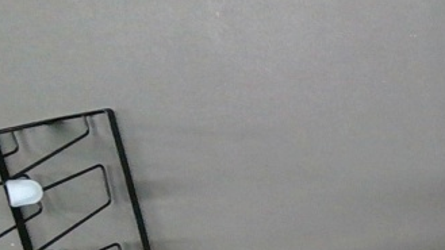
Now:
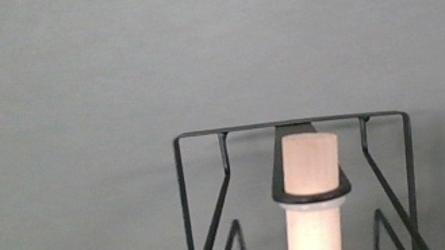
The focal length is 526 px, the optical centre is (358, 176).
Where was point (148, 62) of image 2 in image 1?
[72, 54]
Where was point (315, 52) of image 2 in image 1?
[183, 66]
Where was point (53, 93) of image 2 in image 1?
[9, 63]
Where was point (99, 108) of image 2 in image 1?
[37, 78]
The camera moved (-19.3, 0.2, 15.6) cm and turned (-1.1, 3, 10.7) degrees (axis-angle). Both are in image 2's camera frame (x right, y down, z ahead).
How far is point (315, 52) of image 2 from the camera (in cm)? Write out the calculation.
In image 1: (183, 66)
Lens distortion: small
Corrected for the turn = (183, 66) rotated by (1.1, -3, -10.7) degrees = (132, 91)
Disparity in x = 132 - 315 = -183 px
Pixels from centre = 132 - 358 = -226 px
Depth = (focal length * move right - pixels from centre * move ahead) / disparity = (526 * (-19.3) - (-226) * 15.6) / (-183) = (-10151.8 - (-3525.6)) / (-183) = -6626.2 / (-183) = 36.2 cm
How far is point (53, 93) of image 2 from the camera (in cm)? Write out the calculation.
In image 1: (9, 63)
Lens distortion: too large to triangulate
Estimated depth ~ 35.1 cm
